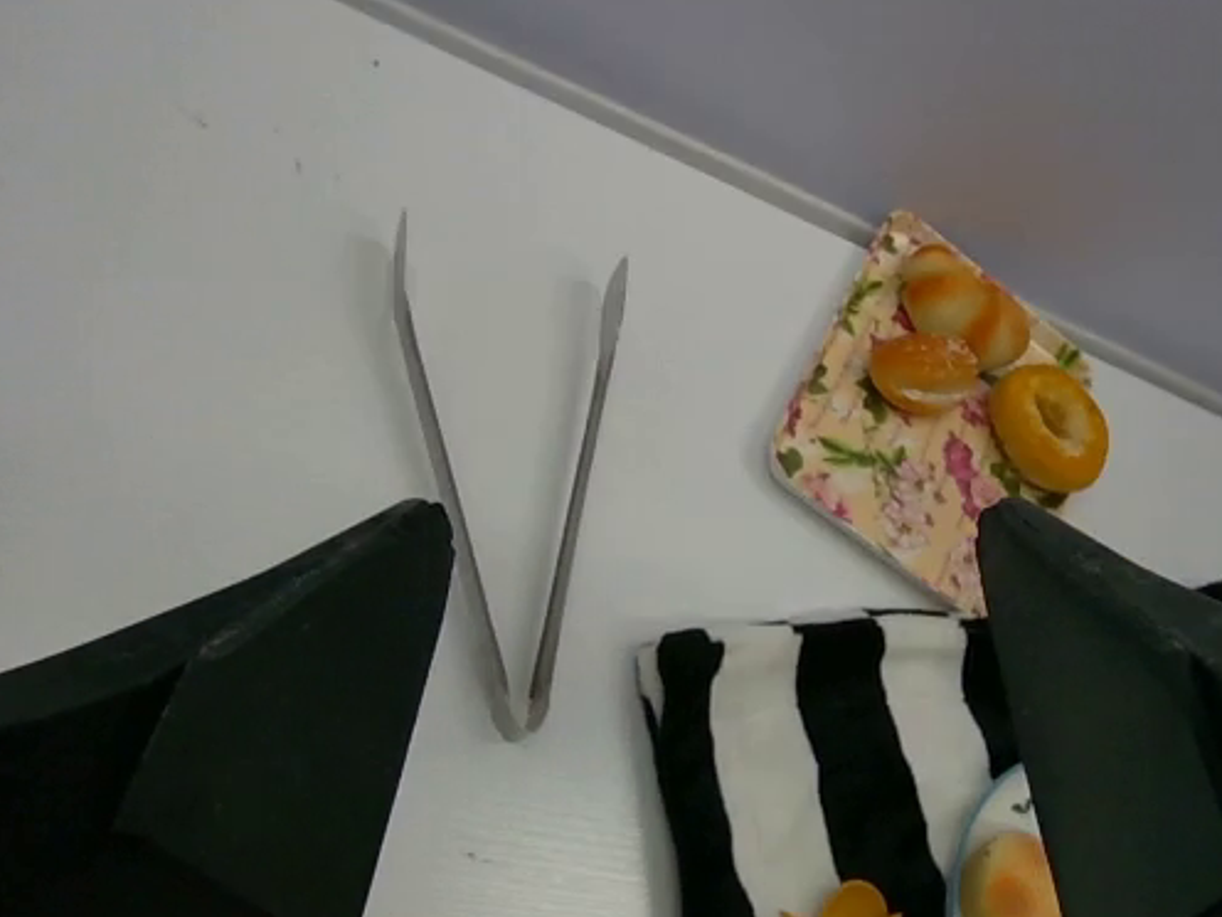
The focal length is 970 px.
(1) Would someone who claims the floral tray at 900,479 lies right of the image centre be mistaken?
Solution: No.
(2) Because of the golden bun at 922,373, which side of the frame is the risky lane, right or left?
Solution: Right.
